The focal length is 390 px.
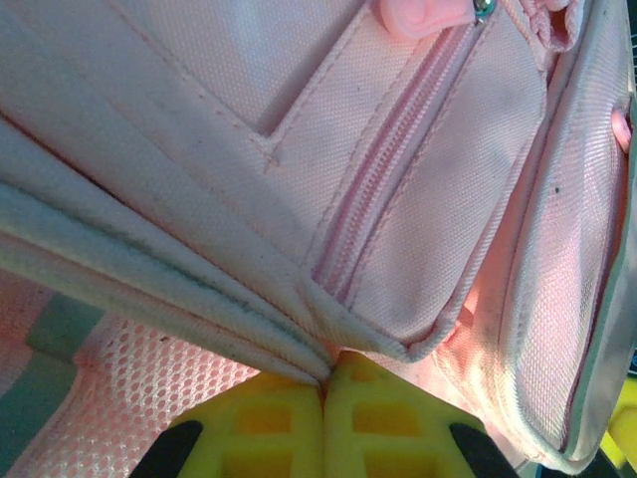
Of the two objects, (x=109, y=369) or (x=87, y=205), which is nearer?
(x=87, y=205)

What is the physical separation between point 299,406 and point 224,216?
0.124ft

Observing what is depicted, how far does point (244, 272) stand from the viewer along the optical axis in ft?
0.253

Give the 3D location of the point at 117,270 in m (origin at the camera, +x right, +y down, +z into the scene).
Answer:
(-0.032, 0.005, 0.062)

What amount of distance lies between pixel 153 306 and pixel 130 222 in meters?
0.015

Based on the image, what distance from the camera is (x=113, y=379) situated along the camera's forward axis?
0.267ft

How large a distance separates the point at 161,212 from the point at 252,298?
0.023m

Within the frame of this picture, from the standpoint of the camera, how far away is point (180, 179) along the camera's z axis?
70mm

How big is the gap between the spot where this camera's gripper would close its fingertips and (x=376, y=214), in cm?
4.3

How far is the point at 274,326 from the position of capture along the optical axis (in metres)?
0.077

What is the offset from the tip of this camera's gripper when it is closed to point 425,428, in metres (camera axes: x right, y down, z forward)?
(0.016, -0.004, -0.032)

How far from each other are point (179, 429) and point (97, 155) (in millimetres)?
46

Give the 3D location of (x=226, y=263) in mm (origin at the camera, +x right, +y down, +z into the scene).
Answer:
(-18, 5, 76)

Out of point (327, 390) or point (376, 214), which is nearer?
point (327, 390)

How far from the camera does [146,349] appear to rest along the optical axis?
0.277ft

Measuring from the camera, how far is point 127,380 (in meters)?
0.083

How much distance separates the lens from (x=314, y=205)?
0.295 feet

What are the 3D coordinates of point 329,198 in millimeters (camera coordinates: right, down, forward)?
(3, -9, 92)

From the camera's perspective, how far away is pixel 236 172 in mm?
78

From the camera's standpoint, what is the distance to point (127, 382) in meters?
0.083

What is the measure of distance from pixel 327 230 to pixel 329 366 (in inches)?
1.21

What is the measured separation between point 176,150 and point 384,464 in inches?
2.48

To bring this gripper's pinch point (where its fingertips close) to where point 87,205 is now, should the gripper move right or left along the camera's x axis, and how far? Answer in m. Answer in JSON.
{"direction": "left", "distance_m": 0.037}
